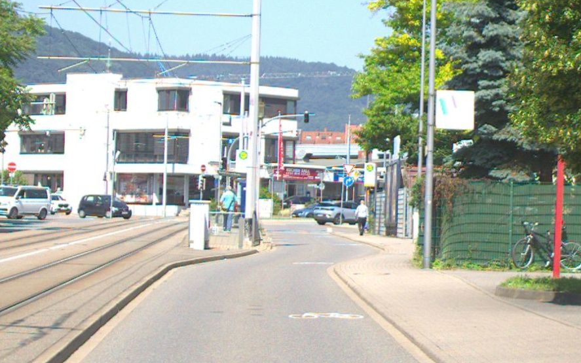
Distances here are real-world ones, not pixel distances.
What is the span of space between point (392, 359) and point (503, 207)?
85.2ft

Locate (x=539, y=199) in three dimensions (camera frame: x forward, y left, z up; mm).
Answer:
(47139, -5232, -377)

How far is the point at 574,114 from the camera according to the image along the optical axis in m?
29.7

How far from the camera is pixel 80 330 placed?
23.3 metres

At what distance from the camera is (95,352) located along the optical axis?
22064mm

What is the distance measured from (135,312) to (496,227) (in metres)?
18.9

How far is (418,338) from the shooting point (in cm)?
2451

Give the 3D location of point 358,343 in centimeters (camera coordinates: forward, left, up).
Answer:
(2382, -73, -171)

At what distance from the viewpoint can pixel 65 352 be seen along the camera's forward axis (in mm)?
20416

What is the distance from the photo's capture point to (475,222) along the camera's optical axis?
155ft

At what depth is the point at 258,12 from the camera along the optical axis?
2851 inches

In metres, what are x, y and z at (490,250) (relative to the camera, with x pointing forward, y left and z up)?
(47.13, -4.19, -1.45)

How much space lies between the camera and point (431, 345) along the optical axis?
2348cm

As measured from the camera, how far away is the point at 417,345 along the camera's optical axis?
2347cm
